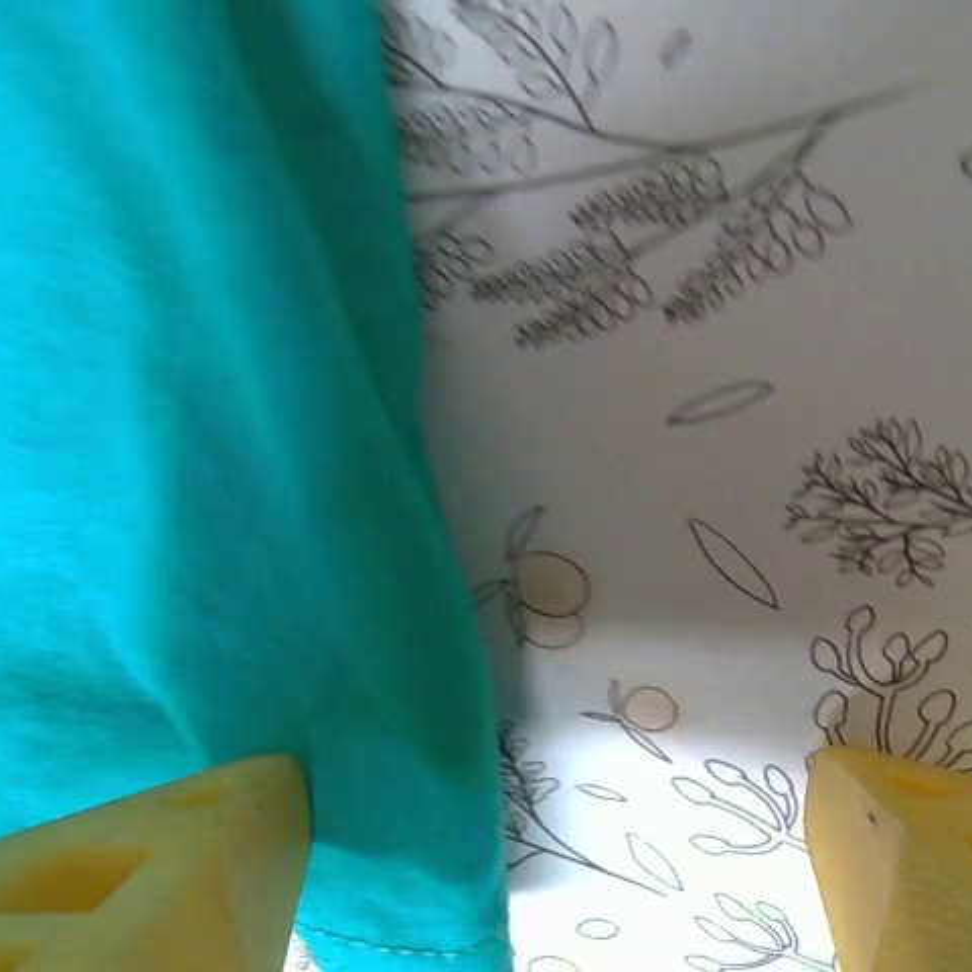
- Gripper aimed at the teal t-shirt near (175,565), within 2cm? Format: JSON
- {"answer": false}
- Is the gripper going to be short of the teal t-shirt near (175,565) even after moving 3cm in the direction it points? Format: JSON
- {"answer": false}
